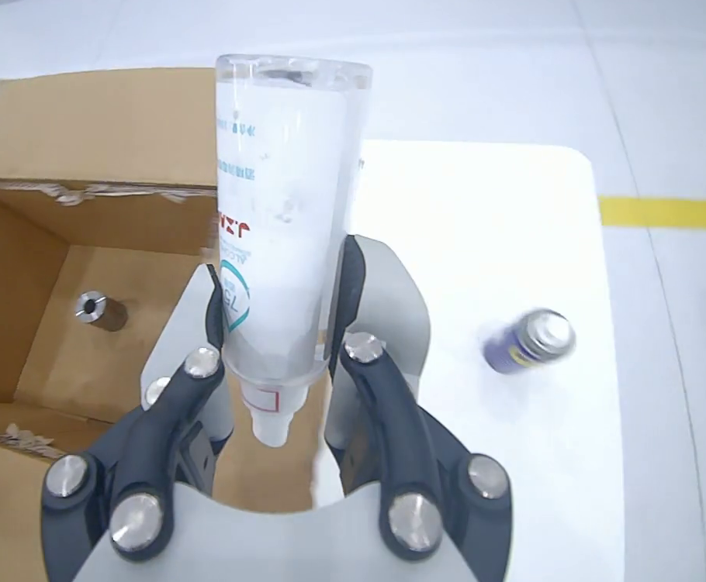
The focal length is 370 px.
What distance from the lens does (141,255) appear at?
45.1 cm

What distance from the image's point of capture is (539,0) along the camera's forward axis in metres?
1.44

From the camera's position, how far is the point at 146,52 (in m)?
1.42

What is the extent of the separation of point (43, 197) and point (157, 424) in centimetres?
39.8

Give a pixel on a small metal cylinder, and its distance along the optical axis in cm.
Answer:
[98, 309], 37.9 cm

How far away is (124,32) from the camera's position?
4.821ft

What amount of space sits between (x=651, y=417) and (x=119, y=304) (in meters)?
1.12

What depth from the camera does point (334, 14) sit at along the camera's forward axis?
1.46 meters

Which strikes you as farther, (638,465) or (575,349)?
(638,465)

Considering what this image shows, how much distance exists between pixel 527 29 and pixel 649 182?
73.3cm

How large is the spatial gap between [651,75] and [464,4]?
72.6 cm

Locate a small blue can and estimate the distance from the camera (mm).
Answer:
[529, 342], 316 mm

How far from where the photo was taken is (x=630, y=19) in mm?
1399

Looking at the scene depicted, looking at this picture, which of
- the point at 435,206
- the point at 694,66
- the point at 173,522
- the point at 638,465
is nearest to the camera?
the point at 173,522

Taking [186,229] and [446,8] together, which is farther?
[446,8]

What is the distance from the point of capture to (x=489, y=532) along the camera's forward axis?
0.07m

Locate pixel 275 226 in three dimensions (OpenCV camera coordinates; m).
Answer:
(-0.021, -0.016, 0.096)

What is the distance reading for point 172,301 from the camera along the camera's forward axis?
16.98 inches

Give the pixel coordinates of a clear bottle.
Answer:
(282, 207)

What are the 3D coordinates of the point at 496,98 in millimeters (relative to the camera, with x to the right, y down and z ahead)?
(501, -657, 1298)
